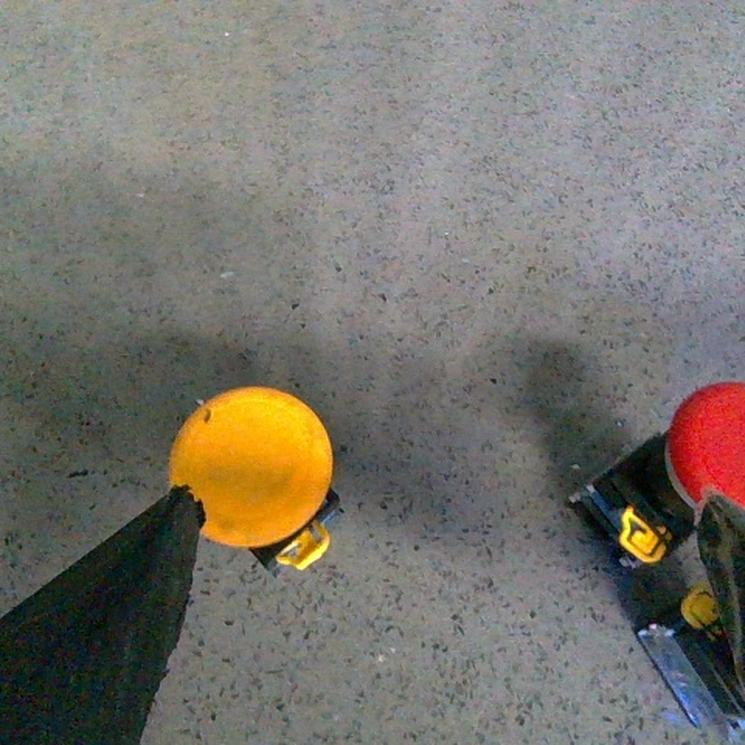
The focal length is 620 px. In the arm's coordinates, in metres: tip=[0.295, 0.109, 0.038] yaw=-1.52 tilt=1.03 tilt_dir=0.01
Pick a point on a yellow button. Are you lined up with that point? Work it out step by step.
Yellow button: at (252, 467)
Where the gripper would land if it went straight down: (383, 612)
Offset right in the image ≈ -0.036 m
Offset up in the image ≈ 0.018 m
Image right, in the arm's axes = (cos(yaw), sin(yaw)) = (cos(-1.52), sin(-1.52)) = (0.051, -0.999)
Image up, in the arm's axes = (-sin(yaw), cos(yaw)) = (0.999, 0.051)
Move = offset right * image right + offset up * image up = -0.036 * (0.051, -0.999) + 0.018 * (0.999, 0.051) = (0.016, 0.037) m
New position = tip + move = (0.295, 0.109) + (0.016, 0.037) = (0.311, 0.146) m
Length of the move = sqrt(0.016^2 + 0.037^2) = 0.040 m
Lined up (within 0.02 m)? 0.040 >= 0.02, so no
